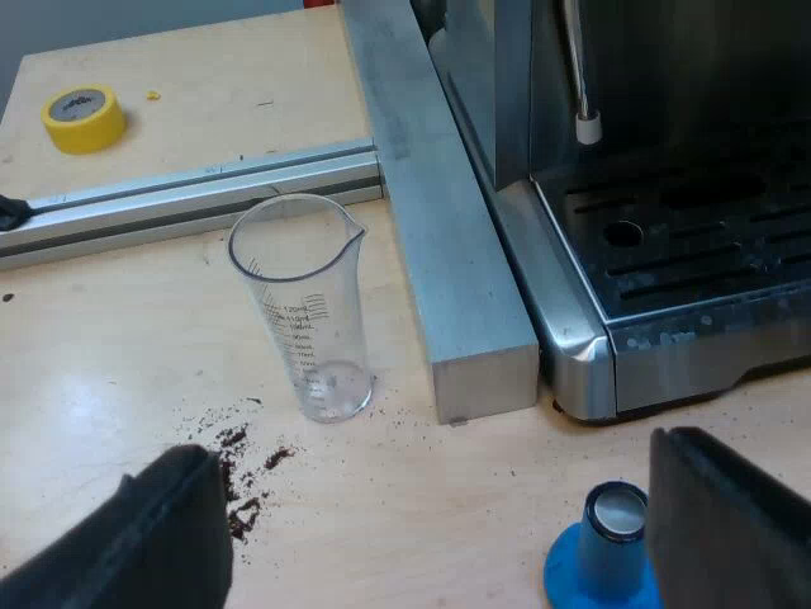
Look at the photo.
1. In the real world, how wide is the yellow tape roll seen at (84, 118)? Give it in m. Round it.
around 0.06 m
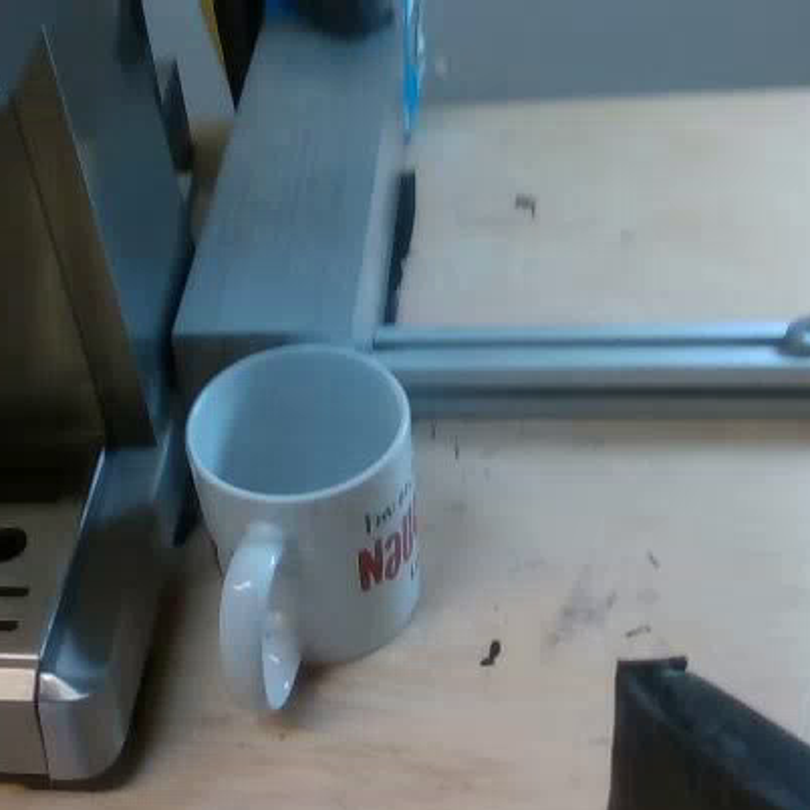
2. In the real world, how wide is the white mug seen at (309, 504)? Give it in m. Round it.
around 0.07 m
